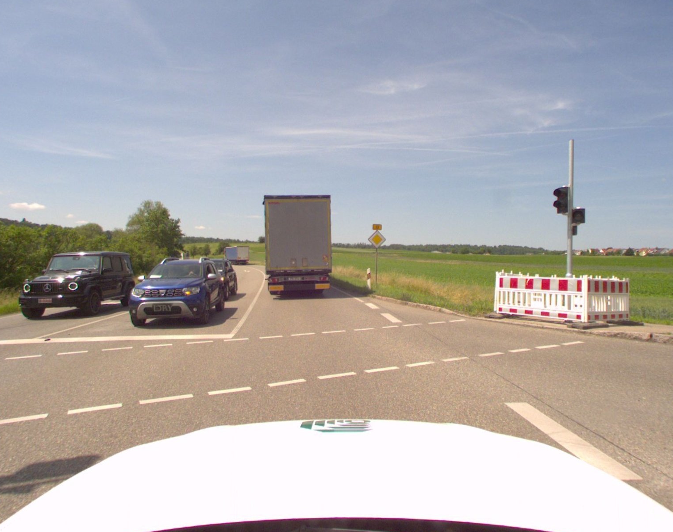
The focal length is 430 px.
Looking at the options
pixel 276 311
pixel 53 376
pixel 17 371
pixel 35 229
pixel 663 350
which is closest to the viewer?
pixel 53 376

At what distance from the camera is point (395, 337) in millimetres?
8490

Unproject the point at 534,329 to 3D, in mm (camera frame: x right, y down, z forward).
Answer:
(4275, 1360, 9401)

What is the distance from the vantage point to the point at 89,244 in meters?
39.5

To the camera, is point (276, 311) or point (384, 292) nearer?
point (276, 311)

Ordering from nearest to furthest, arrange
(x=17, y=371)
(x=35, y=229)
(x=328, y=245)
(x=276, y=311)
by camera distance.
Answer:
1. (x=17, y=371)
2. (x=276, y=311)
3. (x=328, y=245)
4. (x=35, y=229)

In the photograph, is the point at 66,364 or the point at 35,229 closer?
the point at 66,364

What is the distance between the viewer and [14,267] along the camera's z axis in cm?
2660

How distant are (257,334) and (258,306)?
5488 millimetres

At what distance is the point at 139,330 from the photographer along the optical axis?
968 cm

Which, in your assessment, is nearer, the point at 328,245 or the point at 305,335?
the point at 305,335

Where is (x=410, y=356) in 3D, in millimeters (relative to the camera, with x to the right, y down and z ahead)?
(1166, 1422, 6867)

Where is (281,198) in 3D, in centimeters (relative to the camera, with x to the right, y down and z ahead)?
(-205, -246, 1583)

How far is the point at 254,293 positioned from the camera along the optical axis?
64.9 ft

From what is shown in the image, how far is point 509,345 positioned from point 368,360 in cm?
275

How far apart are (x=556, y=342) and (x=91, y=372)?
7.75 meters

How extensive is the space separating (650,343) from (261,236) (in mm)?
11837

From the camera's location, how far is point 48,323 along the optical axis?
11458 millimetres

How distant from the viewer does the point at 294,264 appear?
628 inches

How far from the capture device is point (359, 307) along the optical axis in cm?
1363

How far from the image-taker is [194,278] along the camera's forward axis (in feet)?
36.4

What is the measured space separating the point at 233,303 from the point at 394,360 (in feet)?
33.3

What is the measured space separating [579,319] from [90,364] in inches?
379
